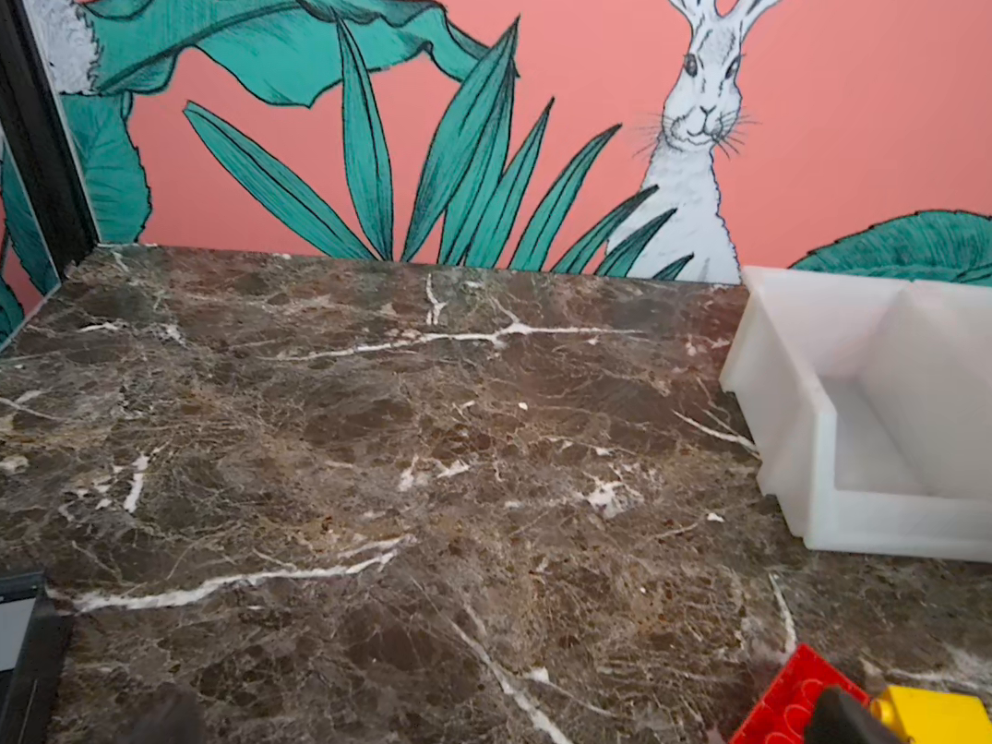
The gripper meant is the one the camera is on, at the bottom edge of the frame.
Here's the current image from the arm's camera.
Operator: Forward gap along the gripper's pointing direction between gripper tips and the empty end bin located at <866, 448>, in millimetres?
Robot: 285 mm.
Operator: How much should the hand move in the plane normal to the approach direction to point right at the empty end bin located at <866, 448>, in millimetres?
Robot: Right 246 mm / down 143 mm.
